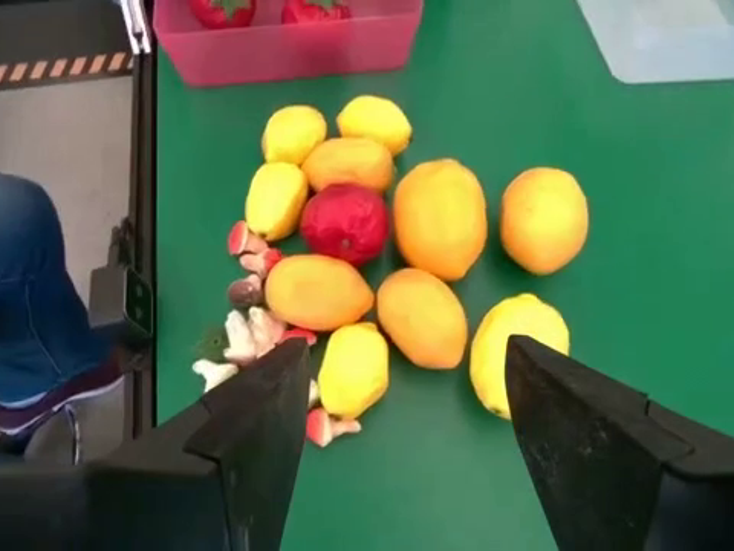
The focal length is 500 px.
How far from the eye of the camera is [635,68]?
0.528 meters

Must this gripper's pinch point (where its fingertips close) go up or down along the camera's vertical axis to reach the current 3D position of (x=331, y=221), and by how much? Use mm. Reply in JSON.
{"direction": "up", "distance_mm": 60}

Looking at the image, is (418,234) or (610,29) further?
(610,29)

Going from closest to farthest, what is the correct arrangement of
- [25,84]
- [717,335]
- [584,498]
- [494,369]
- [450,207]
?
[584,498] < [494,369] < [450,207] < [717,335] < [25,84]

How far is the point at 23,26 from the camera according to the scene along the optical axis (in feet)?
6.256

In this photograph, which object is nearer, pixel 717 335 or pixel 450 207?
pixel 450 207

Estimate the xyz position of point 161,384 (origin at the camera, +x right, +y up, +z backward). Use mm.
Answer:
(-156, -83, -379)

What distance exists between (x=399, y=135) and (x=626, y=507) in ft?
1.374

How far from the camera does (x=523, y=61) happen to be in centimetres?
55.6

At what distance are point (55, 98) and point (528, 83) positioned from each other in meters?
1.830

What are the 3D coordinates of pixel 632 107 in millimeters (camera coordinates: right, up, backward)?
(281, 177, -529)

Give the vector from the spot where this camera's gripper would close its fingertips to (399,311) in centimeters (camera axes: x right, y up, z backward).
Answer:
(1.4, -0.7, -25.1)

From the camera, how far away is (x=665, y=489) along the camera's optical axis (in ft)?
0.196

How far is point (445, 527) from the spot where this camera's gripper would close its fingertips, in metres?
0.282

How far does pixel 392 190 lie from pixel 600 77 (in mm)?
282

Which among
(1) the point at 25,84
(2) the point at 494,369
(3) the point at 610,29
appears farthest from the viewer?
(1) the point at 25,84

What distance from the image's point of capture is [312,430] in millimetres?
357

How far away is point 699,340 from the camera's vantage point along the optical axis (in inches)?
16.12

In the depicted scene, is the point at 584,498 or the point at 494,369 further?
the point at 494,369

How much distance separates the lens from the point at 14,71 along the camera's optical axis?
1.820 m

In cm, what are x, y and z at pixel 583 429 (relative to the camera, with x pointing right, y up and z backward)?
(3.3, -2.4, -7.7)

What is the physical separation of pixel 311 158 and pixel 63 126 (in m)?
1.670

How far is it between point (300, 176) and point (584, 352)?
0.274 meters

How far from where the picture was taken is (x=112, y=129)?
1.708 meters

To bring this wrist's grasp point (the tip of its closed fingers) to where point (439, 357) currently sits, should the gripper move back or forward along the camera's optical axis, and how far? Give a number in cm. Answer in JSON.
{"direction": "forward", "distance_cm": 24.7}

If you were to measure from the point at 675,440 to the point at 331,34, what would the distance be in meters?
0.496

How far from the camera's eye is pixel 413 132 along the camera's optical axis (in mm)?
502
